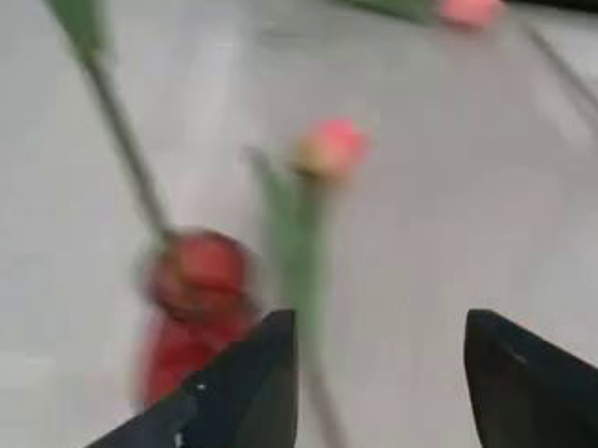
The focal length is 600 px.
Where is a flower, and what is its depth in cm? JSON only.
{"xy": [331, 148], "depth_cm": 35.7}
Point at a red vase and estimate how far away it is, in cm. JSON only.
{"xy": [203, 321], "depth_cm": 19.6}
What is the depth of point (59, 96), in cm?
40.2
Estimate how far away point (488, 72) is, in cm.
48.2
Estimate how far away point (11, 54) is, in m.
0.424
